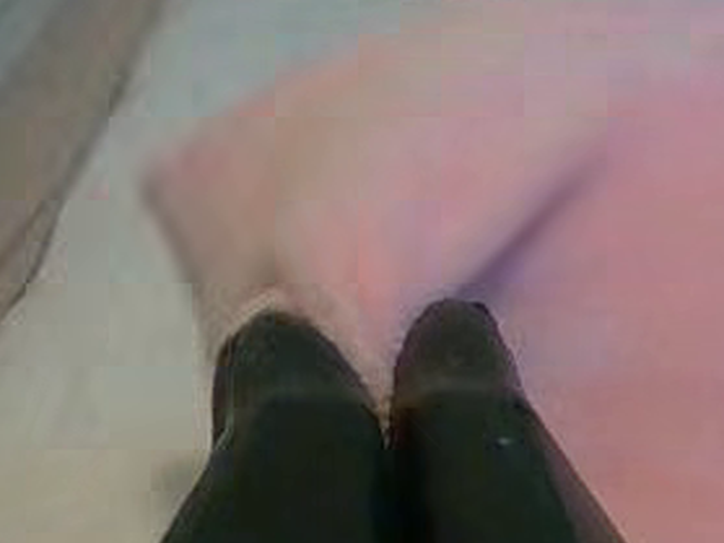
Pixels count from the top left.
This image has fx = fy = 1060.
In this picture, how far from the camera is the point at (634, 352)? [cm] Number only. 11.4
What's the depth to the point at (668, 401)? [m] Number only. 0.111
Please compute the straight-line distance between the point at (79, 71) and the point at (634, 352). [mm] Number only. 748
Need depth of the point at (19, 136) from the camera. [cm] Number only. 68.8
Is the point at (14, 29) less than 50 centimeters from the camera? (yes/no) no
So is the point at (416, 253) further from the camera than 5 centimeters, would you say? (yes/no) yes
